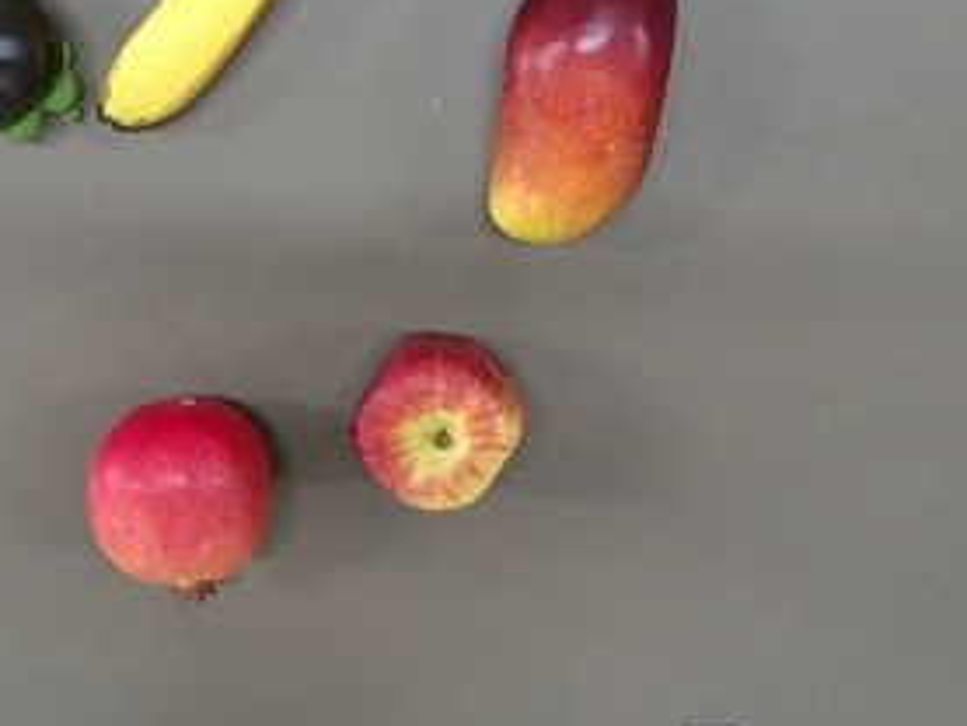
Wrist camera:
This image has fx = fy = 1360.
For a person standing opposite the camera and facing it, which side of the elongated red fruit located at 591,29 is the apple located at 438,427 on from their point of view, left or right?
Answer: right
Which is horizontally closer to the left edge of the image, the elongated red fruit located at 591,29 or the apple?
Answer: the apple
